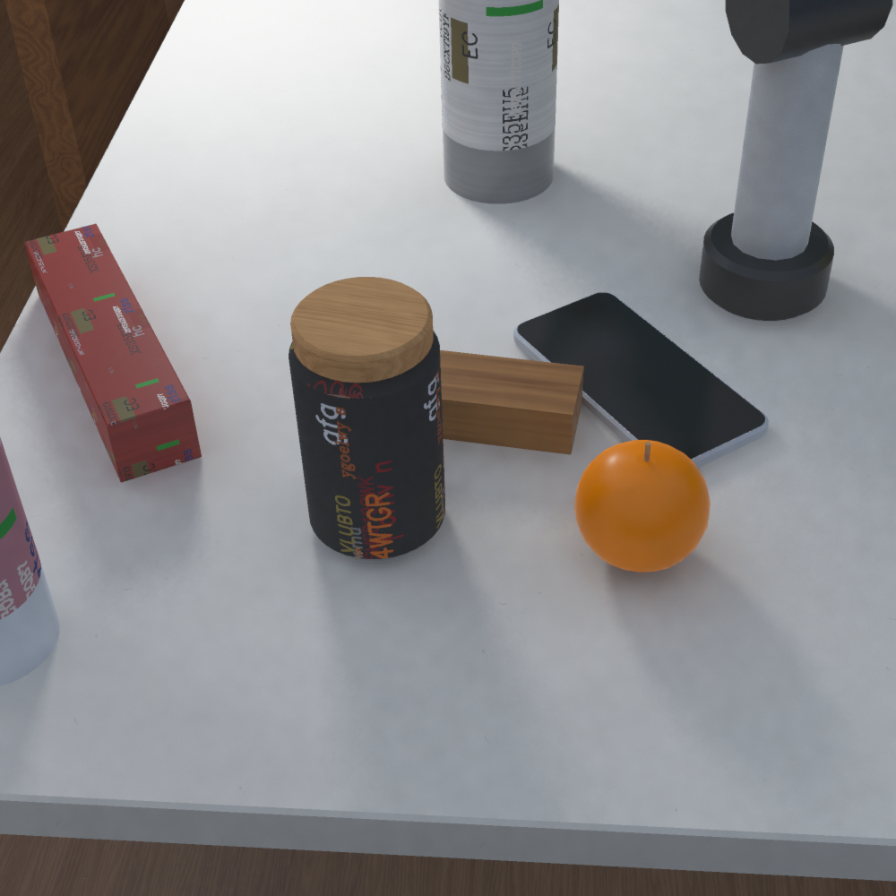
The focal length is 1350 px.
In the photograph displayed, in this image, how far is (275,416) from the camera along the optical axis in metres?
0.75

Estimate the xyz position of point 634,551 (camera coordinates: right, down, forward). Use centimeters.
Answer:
(8.6, 4.8, 62.3)

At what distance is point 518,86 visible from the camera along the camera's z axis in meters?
0.85

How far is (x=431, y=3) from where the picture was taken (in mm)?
1152

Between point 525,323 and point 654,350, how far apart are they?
0.255 feet

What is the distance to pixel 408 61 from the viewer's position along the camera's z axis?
1.07m

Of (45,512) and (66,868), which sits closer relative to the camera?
(45,512)

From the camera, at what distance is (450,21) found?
0.84m

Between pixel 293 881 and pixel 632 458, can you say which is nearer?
pixel 632 458

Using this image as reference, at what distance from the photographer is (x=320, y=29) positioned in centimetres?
111.9

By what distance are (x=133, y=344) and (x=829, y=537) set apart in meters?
0.38

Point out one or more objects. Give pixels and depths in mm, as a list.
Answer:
- block (510, 401): 710 mm
- phone (642, 379): 752 mm

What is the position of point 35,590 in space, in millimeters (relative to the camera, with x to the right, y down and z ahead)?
(-184, 63, 603)

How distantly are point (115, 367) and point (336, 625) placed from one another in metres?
0.20

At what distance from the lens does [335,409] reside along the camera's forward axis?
0.60 m

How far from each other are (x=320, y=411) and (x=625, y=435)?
19.2 centimetres

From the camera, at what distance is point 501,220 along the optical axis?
0.89 metres

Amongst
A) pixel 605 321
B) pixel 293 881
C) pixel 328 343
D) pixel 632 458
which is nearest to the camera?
pixel 328 343
